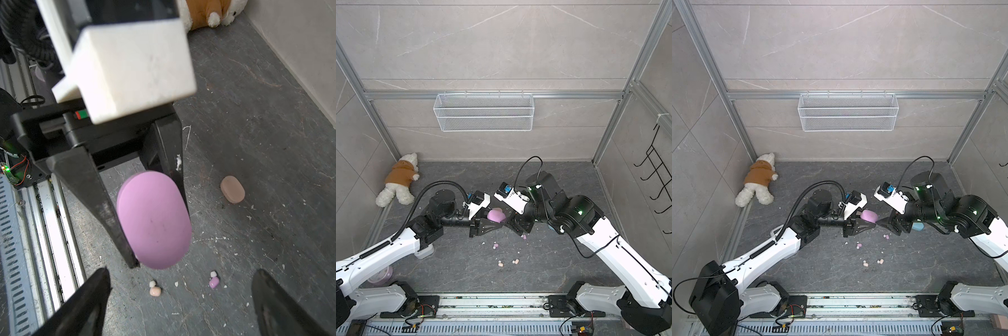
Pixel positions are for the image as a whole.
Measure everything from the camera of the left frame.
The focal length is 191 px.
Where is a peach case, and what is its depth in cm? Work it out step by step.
Pixel: (231, 189)
Edge pixels: (223, 195), (241, 184)
Span in pixels = √((241 − 223)² + (195 − 184)²) = 21 px
True span ≈ 4.7 cm
Distance = focal length × true span / span in pixels = 191 × 4.7 / 21 = 42.7 cm
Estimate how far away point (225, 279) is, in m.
0.383
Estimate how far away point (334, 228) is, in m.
0.437
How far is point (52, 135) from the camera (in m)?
0.116
